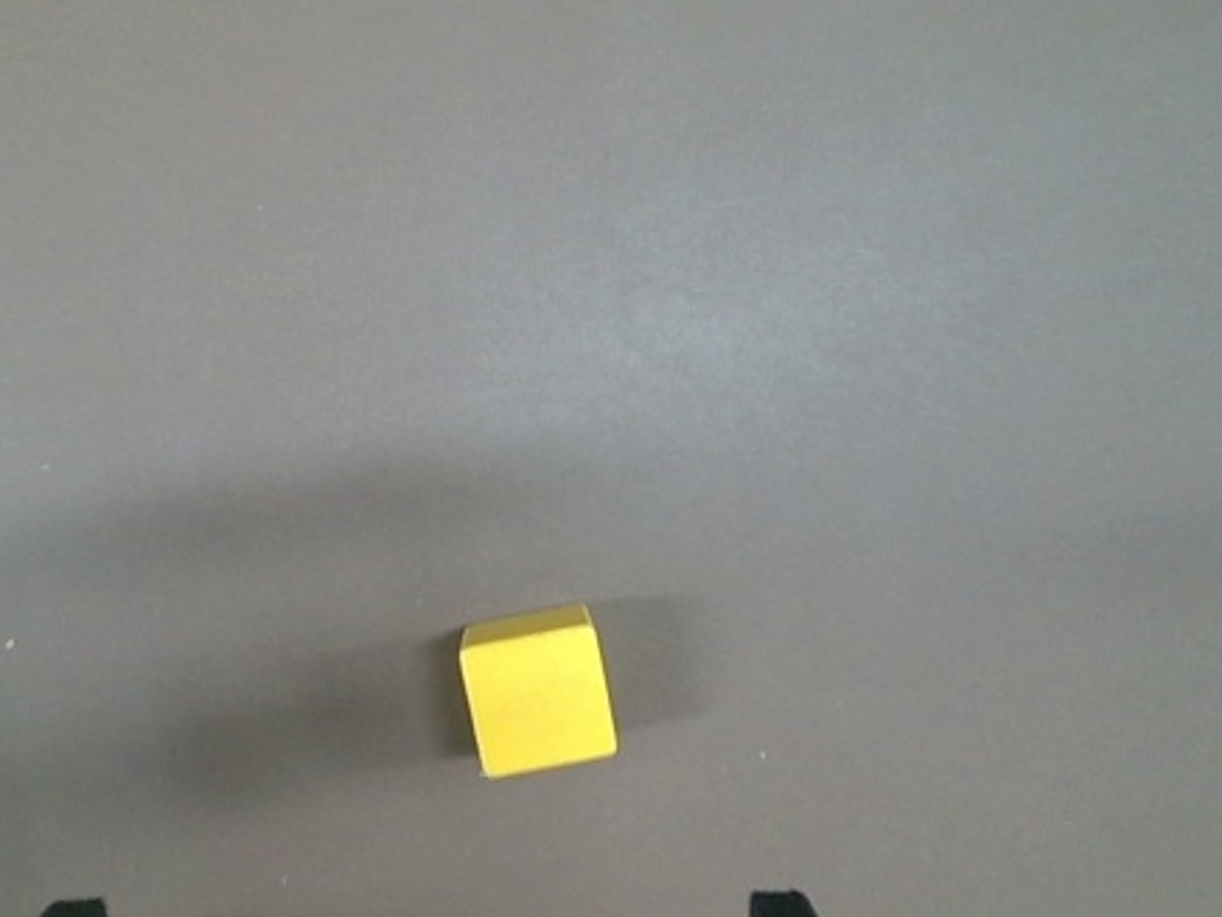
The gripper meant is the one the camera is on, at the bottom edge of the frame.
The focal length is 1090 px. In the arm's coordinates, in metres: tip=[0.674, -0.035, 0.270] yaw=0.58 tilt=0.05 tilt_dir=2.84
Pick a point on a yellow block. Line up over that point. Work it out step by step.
Yellow block: at (536, 685)
Spot straight below the gripper: (489, 626)
Error right in the picture ≈ 0.017 m
Error up in the picture ≈ -0.020 m
Picture right, in the arm's axes = (cos(yaw), sin(yaw)) = (cos(0.58), sin(0.58)) = (0.836, 0.548)
Picture up, in the arm's axes = (-sin(yaw), cos(yaw)) = (-0.548, 0.836)
Move = error right * picture right + error up * picture up = 0.017 * (0.836, 0.548) + (-0.020) * (-0.548, 0.836) = (0.025, -0.007) m
New position = tip + move = (0.674, -0.035) + (0.025, -0.007) = (0.699, -0.042) m
Distance to move = sqrt(0.025^2 + (-0.007)^2) = 0.026 m
Lined up already (within 0.02 m)? 0.026 >= 0.02, so no
